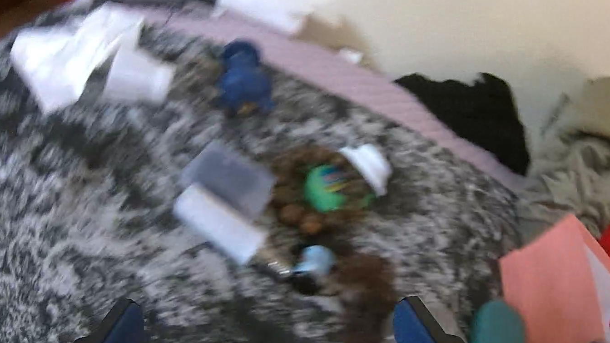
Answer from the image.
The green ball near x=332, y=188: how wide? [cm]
around 4.2 centimeters

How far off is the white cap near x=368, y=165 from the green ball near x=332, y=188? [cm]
around 5.1 centimeters

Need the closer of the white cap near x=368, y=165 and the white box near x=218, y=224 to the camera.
the white box

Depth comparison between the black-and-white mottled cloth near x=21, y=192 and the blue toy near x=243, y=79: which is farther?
the blue toy

